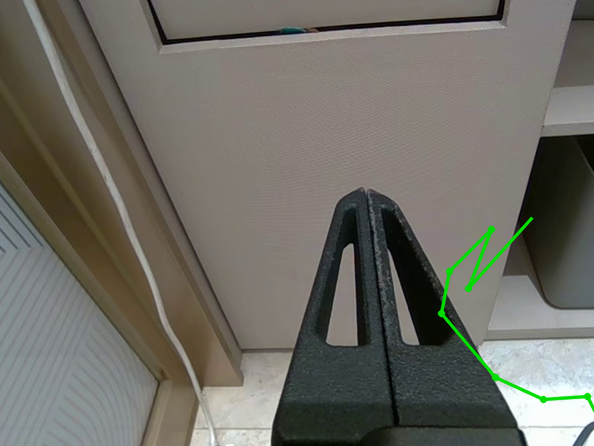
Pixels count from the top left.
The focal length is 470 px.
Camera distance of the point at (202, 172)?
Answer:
about 55.5 centimeters
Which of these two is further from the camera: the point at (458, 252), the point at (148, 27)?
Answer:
the point at (458, 252)
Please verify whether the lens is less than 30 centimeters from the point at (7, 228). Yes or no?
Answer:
no
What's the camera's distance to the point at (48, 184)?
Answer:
about 49.2 centimeters
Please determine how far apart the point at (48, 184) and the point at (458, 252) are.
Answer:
about 48.5 centimeters
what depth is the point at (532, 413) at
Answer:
about 68.8 centimeters
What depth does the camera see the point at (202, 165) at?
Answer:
about 54.7 centimeters
